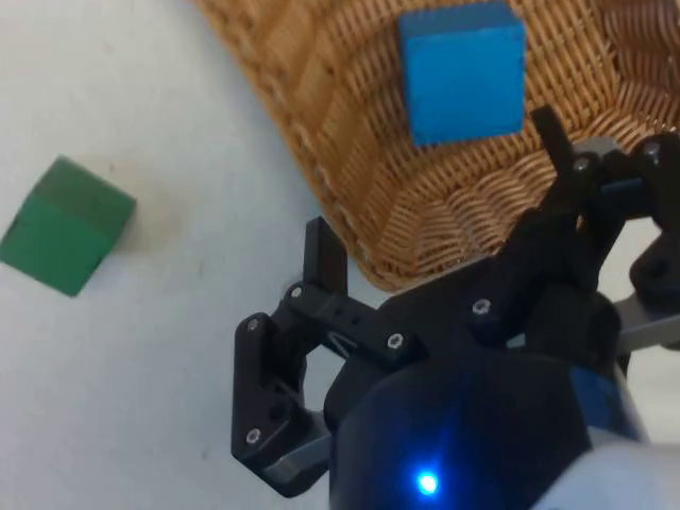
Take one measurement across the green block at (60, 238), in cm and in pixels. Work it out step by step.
True span ≈ 6.6 cm
Edge pixels: (35, 279), (97, 178)
Span in pixels = √((97 − 35)² + (279 − 178)²) = 119 px
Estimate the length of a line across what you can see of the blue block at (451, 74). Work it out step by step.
True span ≈ 5.4 cm
Edge pixels: (401, 81), (526, 66)
Span in pixels = √((526 − 401)² + (81 − 66)²) = 126 px
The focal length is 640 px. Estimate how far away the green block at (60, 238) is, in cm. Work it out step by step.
Distance from the camera = focal length × true span / span in pixels = 640 × 6.6 / 119 = 35.5 cm
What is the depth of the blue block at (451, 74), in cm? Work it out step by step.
Distance from the camera = focal length × true span / span in pixels = 640 × 5.4 / 126 = 27.4 cm
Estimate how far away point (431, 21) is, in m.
0.29
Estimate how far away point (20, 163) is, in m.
0.38
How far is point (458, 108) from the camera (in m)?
0.29
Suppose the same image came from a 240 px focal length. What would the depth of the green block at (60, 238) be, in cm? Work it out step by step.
Distance from the camera = focal length × true span / span in pixels = 240 × 6.6 / 119 = 13.3 cm
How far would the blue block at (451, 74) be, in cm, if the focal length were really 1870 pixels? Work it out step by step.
Distance from the camera = focal length × true span / span in pixels = 1870 × 5.4 / 126 = 80.1 cm
